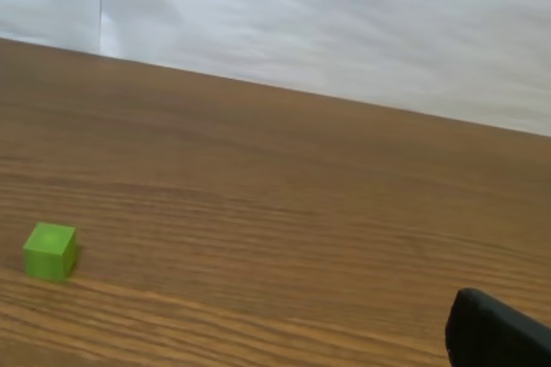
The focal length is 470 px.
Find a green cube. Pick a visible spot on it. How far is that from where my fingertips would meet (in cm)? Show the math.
Where the fingertips would meet: pixel (217, 313), depth ≈ 9.9 cm
Green cube: pixel (49, 252), depth ≈ 30.3 cm
Forward = object depth - fingertip depth = 30.3 - 9.9 = 20.4 cm
Right of the fingertips ≈ -10.9 cm
Down from the fingertips ≈ 2.3 cm
Distance = √(forward² + right² + down²) = √(20.4² + (-10.9)² + 2.3²) = 23.2 cm
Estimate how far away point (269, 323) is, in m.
0.31
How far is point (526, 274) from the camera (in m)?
0.39
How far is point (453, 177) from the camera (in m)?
0.50
